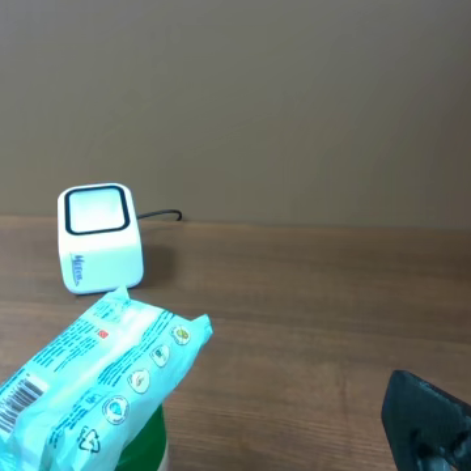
Distance from the end of the fingers to the pale green plastic packet @ (59, 419), please. Use centimeters. Return JSON.
Answer: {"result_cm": 10.9}
